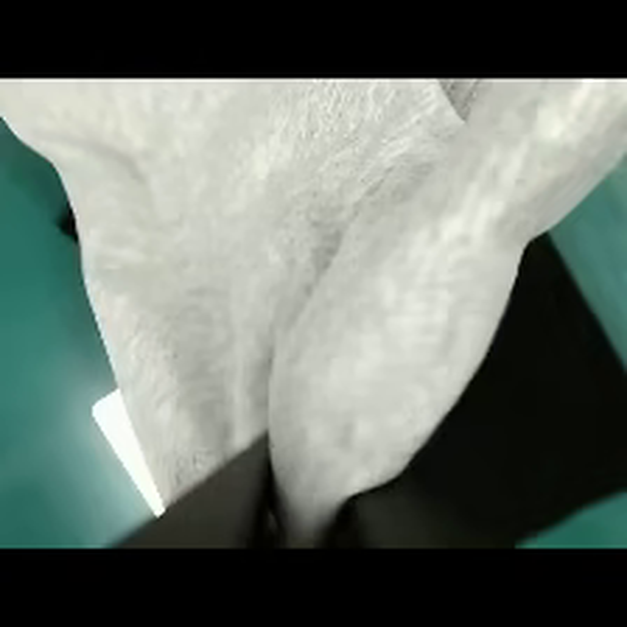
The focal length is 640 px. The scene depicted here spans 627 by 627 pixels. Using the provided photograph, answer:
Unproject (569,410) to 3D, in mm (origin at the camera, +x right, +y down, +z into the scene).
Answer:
(151, 31, 327)

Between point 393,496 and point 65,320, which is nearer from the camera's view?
point 393,496

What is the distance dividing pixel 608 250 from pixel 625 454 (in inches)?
4.05

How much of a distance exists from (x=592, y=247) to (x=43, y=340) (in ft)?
0.978

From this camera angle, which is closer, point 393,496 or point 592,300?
point 393,496

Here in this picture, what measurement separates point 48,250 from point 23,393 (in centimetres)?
8.4

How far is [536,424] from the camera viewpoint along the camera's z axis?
0.330 m

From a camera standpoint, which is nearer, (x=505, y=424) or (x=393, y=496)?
(x=393, y=496)

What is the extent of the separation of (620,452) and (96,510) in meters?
0.282

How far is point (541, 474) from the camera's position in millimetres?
331

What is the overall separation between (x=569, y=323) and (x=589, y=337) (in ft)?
0.039

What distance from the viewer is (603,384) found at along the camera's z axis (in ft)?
1.063

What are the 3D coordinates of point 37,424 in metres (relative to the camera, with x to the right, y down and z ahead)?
(-0.135, 0.044, 0.371)

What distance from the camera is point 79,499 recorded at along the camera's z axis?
0.368 metres

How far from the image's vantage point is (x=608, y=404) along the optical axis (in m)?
0.324

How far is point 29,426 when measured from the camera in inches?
14.63

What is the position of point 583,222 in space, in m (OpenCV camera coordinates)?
(0.156, -0.063, 0.322)

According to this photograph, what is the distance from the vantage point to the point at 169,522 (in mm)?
113

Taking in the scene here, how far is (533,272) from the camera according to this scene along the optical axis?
32.6cm

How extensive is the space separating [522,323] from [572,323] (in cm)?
2.4

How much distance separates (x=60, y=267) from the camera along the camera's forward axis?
1.194 feet
